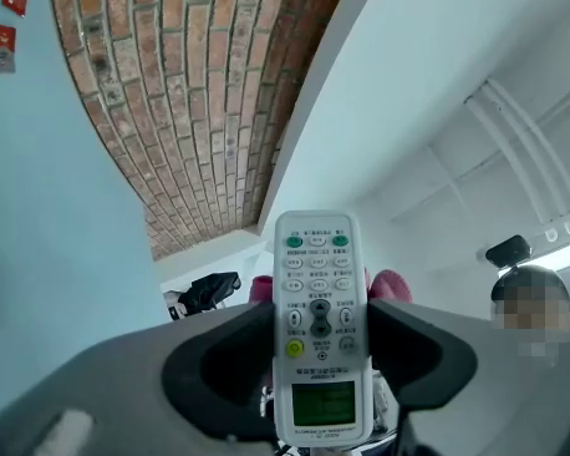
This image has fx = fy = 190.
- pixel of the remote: (317, 327)
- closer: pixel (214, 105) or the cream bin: not in frame
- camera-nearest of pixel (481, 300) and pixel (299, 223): pixel (299, 223)
